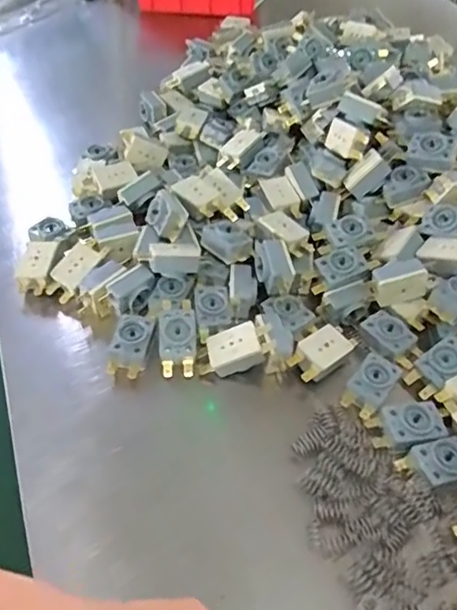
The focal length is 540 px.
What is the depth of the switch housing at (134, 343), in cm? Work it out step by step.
Opposite edges: (145, 317), (130, 379)
True size ≈ 4.7 cm
Size in the image = √((145 - 130)² + (379 - 317)²) = 64 px
Depth = focal length · true size / size in the image = 540 · 4.7 / 64 = 39.7 cm
